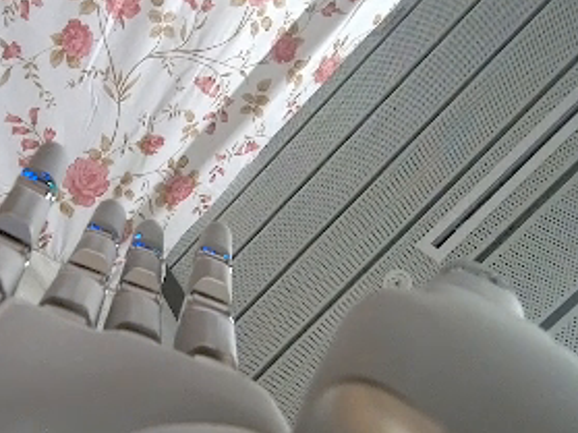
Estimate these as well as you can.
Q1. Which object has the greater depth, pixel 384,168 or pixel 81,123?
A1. Pixel 384,168.

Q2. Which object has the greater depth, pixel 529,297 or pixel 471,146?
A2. Pixel 471,146.

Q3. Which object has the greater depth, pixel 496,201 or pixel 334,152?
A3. Pixel 334,152.

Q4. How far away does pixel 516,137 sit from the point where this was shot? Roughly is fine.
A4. 154 centimeters.

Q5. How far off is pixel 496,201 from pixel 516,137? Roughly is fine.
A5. 20 centimeters.

